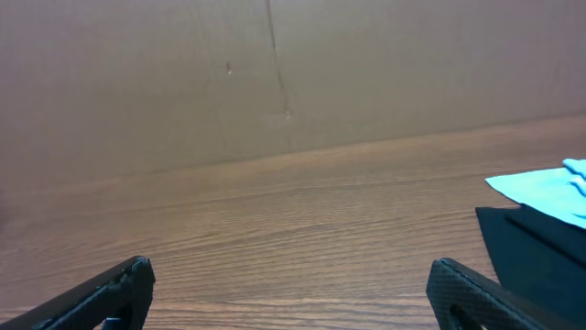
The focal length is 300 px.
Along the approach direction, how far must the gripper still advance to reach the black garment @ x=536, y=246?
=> 168 millimeters
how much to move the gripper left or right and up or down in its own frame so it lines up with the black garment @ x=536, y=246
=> right 250 millimeters, down 130 millimeters
